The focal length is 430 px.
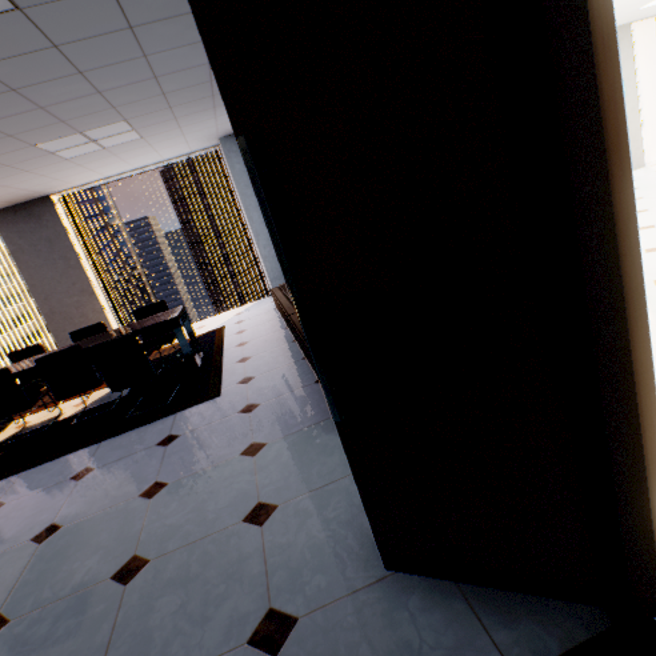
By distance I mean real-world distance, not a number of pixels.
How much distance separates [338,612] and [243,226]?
766 cm

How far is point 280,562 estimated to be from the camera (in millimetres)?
2097

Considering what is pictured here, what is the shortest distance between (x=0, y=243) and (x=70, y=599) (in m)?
91.6

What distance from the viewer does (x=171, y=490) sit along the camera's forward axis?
302 centimetres

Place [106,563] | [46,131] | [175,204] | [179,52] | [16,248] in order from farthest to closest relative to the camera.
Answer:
[175,204] → [16,248] → [46,131] → [179,52] → [106,563]

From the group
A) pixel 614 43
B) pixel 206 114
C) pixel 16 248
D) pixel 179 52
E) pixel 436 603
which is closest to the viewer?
pixel 614 43

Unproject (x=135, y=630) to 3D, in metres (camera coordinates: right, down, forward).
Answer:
(-0.89, 1.38, 1.99)

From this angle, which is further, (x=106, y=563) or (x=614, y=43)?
(x=106, y=563)

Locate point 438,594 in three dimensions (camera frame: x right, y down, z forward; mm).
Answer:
(429, 1042, 1696)

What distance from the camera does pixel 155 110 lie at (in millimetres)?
4673

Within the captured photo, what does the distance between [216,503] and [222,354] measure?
3.31 meters

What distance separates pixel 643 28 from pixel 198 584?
99.6 meters

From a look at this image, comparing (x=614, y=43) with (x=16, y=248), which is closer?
(x=614, y=43)

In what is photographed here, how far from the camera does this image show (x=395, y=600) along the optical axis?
1.73 m

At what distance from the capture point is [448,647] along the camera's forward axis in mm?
1503

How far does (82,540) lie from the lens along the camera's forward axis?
9.11 ft

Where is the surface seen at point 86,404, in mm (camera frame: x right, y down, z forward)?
(-3105, 978, 5490)

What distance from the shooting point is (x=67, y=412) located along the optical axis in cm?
554

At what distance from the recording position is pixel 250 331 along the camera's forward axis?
6606mm

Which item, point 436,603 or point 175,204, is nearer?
point 436,603

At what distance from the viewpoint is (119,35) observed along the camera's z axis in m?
2.90

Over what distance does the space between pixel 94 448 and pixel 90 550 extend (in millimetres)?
1696

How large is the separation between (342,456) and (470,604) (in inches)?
48.8
